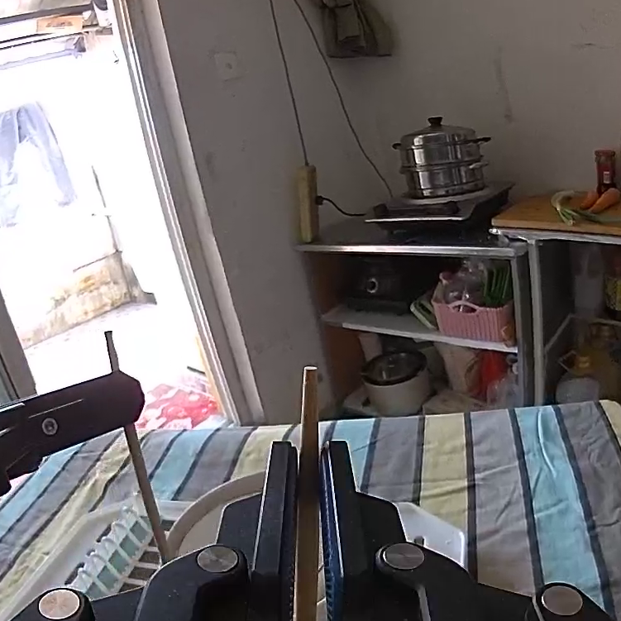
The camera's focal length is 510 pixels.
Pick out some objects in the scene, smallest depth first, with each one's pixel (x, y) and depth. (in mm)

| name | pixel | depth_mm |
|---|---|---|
| pink plastic basket | [467, 321] | 1289 |
| rice cooker | [397, 383] | 1625 |

